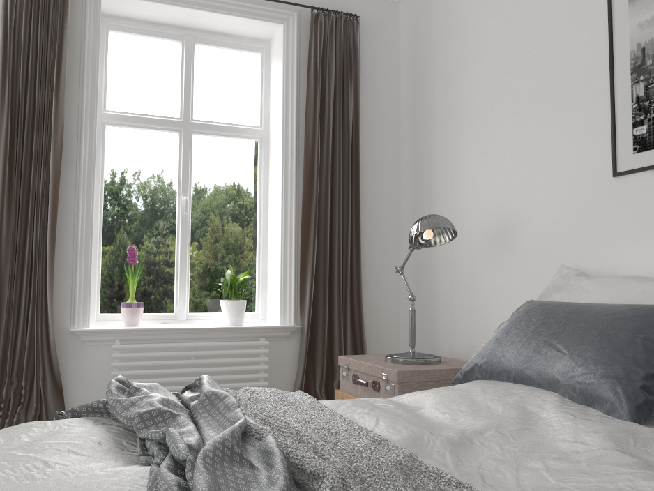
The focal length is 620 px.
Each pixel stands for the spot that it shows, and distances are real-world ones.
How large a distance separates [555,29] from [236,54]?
7.09ft

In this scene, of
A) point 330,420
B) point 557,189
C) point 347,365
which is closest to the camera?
point 330,420

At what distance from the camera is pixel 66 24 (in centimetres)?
337

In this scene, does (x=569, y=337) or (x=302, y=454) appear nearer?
(x=302, y=454)

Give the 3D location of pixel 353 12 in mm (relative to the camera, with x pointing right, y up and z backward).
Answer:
(176, 1565, -4152)

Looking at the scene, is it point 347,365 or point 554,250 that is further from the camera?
point 347,365

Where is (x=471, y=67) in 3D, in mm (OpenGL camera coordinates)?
(812, 1000, -3472)

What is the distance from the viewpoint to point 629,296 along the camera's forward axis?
2.09m

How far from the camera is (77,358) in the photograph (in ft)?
11.1

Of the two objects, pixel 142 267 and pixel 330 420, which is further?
pixel 142 267

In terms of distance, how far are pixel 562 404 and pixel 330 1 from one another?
3193mm

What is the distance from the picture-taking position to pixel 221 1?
150 inches

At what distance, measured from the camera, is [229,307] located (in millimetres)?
3789

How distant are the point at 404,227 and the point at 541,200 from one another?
1297 millimetres

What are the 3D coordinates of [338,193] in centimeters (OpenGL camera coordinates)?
(7, 33, -389)

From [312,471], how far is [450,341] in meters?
2.56

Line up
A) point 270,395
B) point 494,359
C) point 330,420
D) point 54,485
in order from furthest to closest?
point 494,359 → point 270,395 → point 330,420 → point 54,485

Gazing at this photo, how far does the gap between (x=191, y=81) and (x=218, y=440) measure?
327 cm

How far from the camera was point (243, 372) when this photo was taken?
3.72 m

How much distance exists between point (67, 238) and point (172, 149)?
0.94 metres

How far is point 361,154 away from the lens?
13.5 feet

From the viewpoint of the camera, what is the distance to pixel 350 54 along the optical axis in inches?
158

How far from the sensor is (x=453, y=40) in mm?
3648
